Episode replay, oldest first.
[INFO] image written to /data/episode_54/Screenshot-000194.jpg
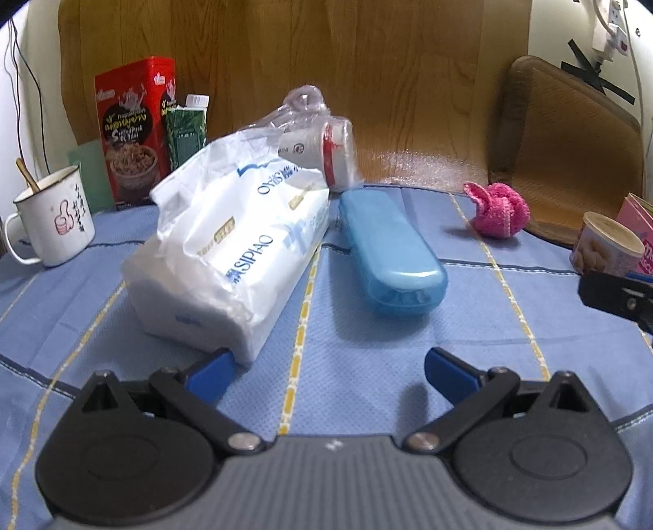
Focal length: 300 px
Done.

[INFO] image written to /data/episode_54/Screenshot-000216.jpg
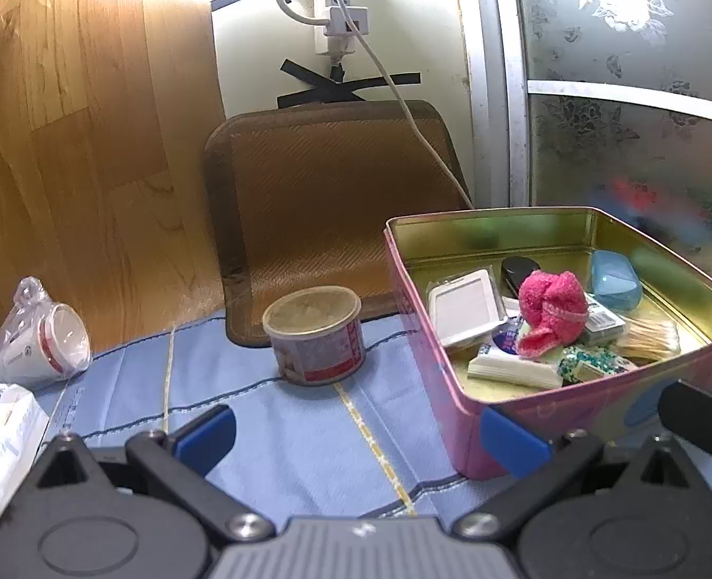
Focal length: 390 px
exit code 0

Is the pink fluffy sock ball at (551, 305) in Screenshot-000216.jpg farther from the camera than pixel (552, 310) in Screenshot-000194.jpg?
Yes
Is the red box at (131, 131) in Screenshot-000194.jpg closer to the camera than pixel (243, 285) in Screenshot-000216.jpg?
Yes
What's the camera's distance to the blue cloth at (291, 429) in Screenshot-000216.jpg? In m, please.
0.282 m
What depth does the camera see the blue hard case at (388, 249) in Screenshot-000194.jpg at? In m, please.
0.192 m
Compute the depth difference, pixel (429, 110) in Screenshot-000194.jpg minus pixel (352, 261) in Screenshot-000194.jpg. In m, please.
0.141 m
